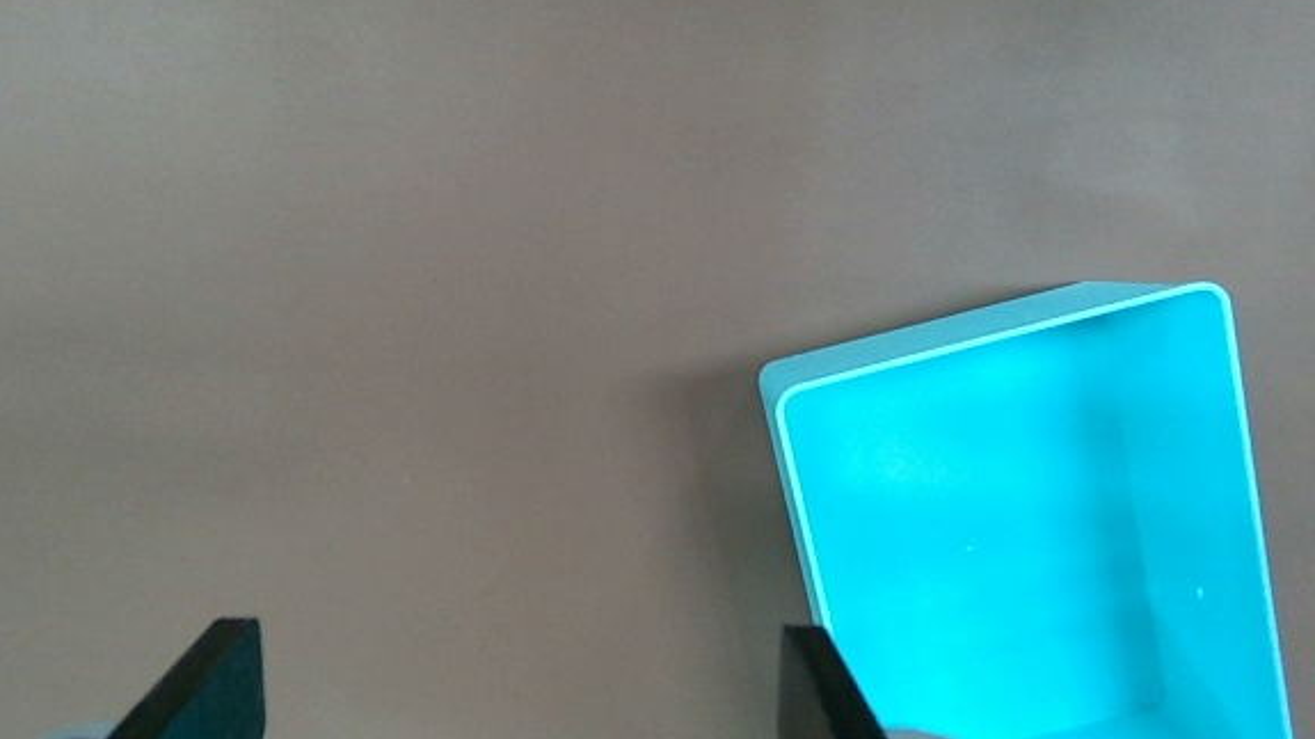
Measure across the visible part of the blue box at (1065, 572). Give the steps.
Physical size ≈ 24.5 cm
Endpoints: (811, 609), (1262, 545)
Apparent size = √((1262 - 811)² + (609 - 545)²) = 456 px
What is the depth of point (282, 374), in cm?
55.7
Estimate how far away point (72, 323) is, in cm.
55.1
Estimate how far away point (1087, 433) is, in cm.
56.7
